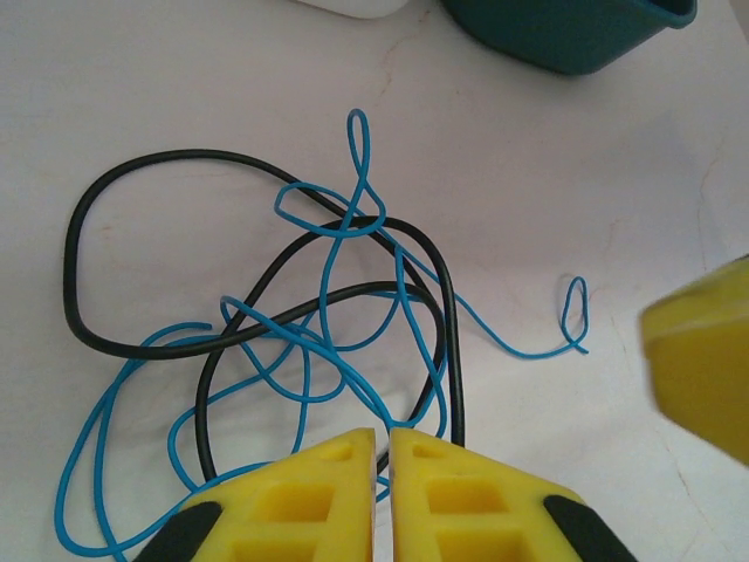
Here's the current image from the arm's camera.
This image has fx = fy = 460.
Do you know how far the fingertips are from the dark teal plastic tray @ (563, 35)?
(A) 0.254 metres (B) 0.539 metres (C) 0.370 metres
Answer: (A)
